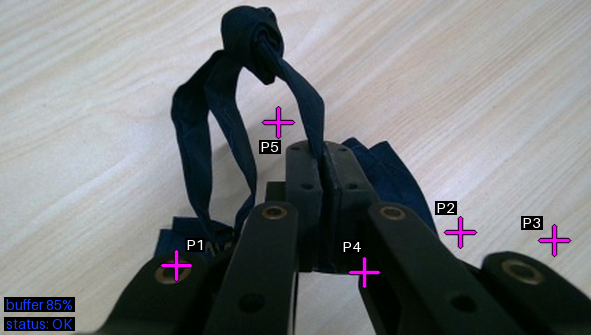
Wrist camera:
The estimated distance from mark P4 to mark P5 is 94 mm.
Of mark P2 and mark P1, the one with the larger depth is mark P2.
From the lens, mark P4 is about 82 mm away.
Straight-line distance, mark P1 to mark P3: 195 mm.
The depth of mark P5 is 155 mm.
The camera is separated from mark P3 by 163 mm.
